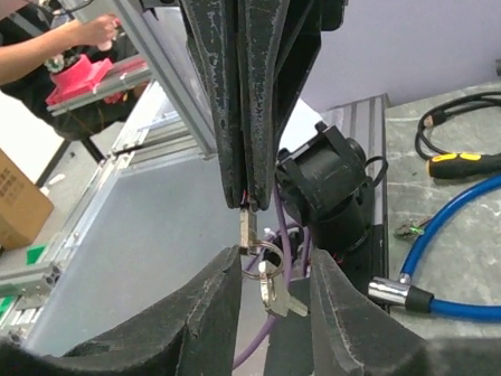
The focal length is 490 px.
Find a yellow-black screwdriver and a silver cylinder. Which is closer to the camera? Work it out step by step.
Yellow-black screwdriver: pixel (460, 166), depth ~ 55.9 cm
Silver cylinder: pixel (387, 290), depth ~ 47.0 cm
Comparison: 47.0 < 55.9
Answer: silver cylinder
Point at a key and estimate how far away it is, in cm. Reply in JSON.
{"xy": [279, 298], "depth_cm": 17.0}
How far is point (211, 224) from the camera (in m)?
0.697
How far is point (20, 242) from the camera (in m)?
2.647
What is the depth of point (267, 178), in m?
0.144
